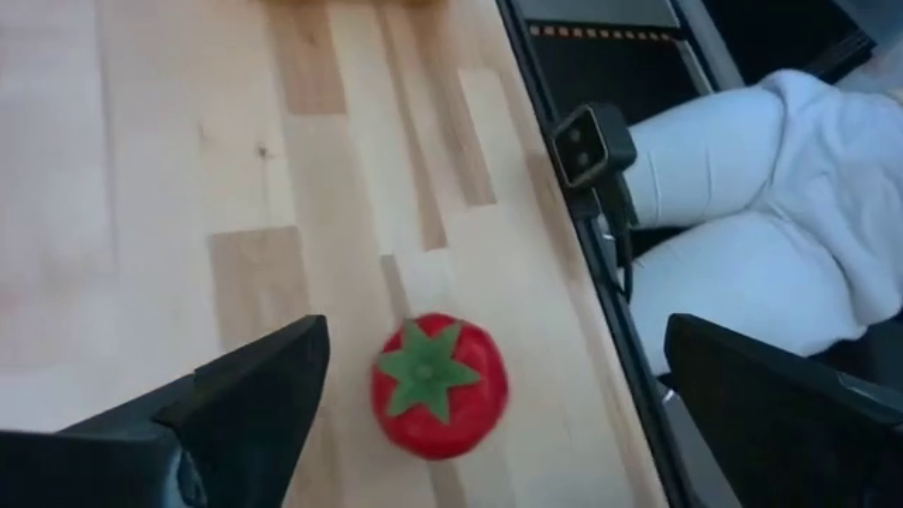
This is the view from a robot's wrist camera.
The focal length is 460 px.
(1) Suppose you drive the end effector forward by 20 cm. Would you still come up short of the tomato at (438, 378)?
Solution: No
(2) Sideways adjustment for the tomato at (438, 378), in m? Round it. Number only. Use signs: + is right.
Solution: -0.02
